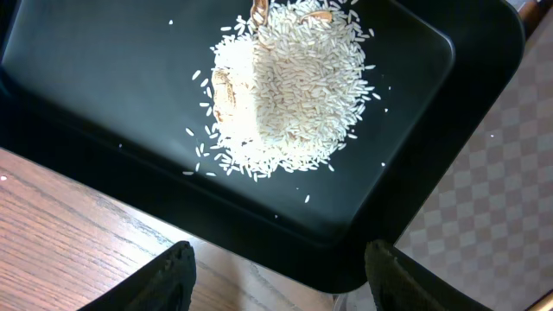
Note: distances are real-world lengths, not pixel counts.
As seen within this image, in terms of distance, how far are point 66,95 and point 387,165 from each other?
21.5 cm

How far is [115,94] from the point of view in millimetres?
176

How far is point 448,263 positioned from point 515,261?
2.16 inches

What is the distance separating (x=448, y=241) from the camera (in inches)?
8.41

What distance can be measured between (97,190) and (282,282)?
146mm

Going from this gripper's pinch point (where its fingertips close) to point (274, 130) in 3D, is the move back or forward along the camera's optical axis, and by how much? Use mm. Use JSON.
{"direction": "forward", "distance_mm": 88}

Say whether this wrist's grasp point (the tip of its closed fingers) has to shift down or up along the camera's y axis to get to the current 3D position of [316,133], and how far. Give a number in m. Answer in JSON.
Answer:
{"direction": "up", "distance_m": 0.049}

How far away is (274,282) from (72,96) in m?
0.191

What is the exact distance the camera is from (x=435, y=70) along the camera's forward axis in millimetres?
183

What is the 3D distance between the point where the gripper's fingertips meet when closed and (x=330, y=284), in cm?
9.8

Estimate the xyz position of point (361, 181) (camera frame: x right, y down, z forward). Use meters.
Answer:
(0.059, 0.018, 0.199)

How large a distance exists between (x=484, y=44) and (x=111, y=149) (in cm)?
23.6

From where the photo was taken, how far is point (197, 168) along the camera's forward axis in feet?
0.623

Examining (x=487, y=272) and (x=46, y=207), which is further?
(x=487, y=272)

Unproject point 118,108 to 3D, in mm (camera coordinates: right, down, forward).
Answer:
(-102, -31, 178)

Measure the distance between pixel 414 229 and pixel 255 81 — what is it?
0.520 ft

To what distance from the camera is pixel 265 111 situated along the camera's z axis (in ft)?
0.588

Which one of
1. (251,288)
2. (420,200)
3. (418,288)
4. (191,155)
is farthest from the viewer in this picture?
(251,288)

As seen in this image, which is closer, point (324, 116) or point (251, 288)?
point (324, 116)

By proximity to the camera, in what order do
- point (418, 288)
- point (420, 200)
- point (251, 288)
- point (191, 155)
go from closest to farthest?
point (418, 288) → point (420, 200) → point (191, 155) → point (251, 288)

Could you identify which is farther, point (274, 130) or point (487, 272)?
point (487, 272)

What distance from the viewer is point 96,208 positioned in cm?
19.7

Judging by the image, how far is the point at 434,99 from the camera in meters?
0.186

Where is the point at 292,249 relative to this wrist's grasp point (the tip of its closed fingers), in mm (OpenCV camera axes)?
(11, 30, 97)

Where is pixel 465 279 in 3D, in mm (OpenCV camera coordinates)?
(150, 99, 223)

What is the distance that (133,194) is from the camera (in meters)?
0.158

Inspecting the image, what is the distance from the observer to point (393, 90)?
18.4 centimetres
